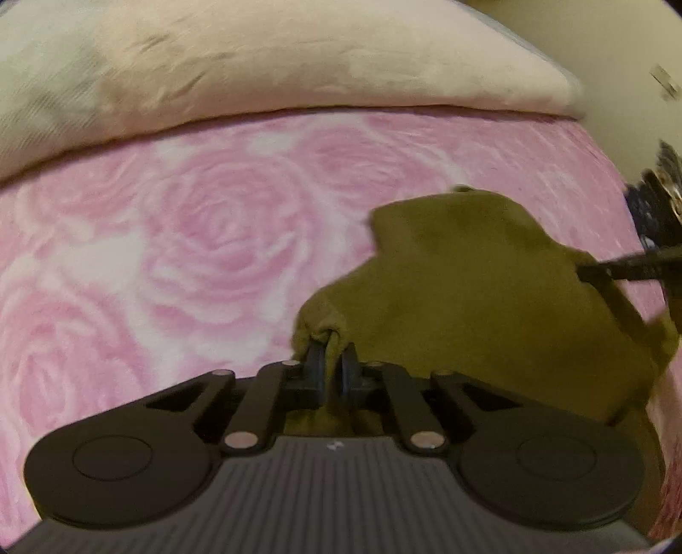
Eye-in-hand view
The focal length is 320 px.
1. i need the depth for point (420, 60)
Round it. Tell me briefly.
Point (420, 60) lies at roughly 12 inches from the camera.
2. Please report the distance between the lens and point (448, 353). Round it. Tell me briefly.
Point (448, 353) has a depth from the camera of 6 inches.
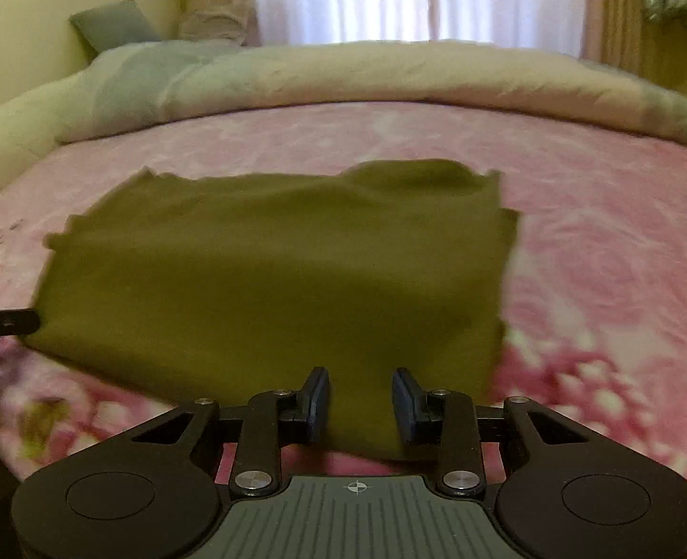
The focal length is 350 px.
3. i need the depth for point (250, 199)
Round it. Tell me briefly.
Point (250, 199) lies at roughly 11 inches from the camera.
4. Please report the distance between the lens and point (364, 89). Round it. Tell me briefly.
Point (364, 89) has a depth from the camera of 25 inches.
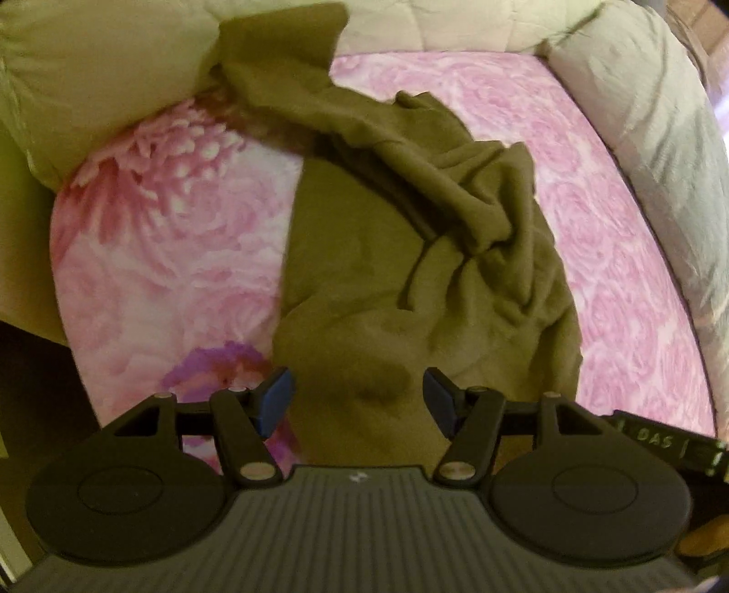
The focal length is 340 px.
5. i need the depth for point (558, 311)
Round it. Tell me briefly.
Point (558, 311) lies at roughly 11 inches from the camera.
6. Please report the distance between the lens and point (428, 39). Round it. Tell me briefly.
Point (428, 39) has a depth from the camera of 15 inches.
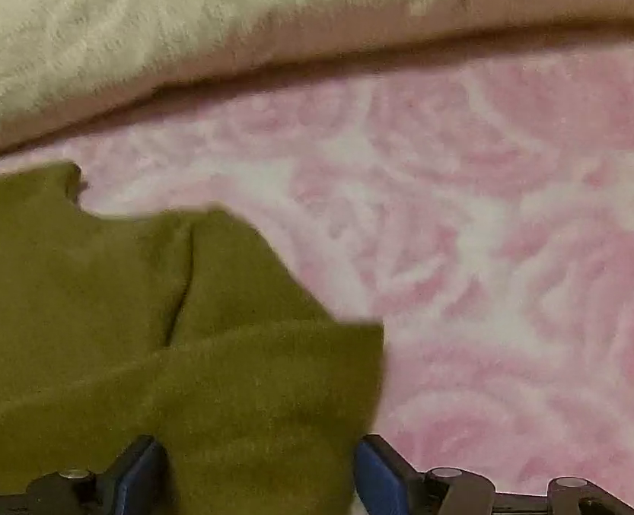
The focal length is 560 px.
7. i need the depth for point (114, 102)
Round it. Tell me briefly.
Point (114, 102) lies at roughly 12 inches from the camera.
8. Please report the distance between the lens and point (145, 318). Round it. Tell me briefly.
Point (145, 318) has a depth from the camera of 8 inches.
